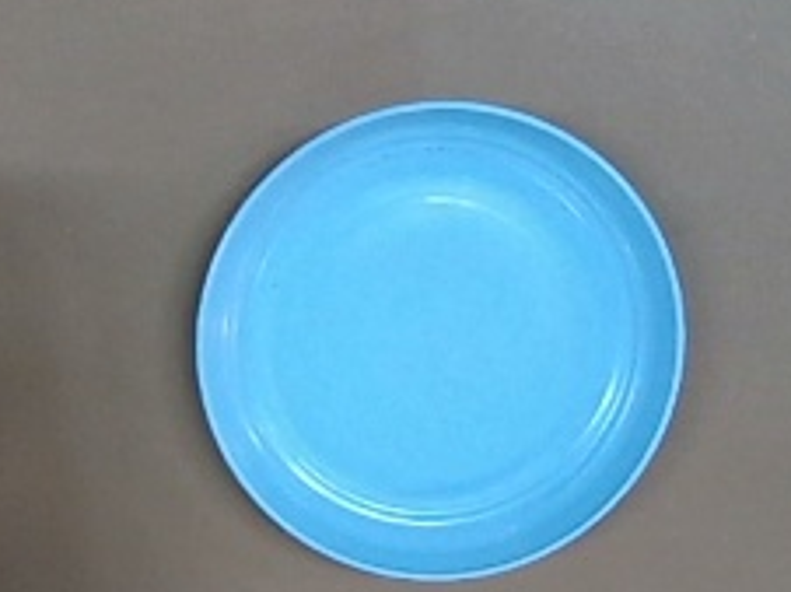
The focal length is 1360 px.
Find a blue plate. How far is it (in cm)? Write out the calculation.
Position in the image: (439, 348)
Opposite edges: (197, 341), (684, 341)
Size in pixels = 684 - 197 = 487 px
Actual size ≈ 19.9 cm
Distance from the camera = focal length × actual size / size in pixels = 1360 × 19.9 / 487 = 55.6 cm
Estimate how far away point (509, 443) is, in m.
0.575
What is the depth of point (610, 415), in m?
0.569
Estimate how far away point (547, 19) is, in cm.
55.2
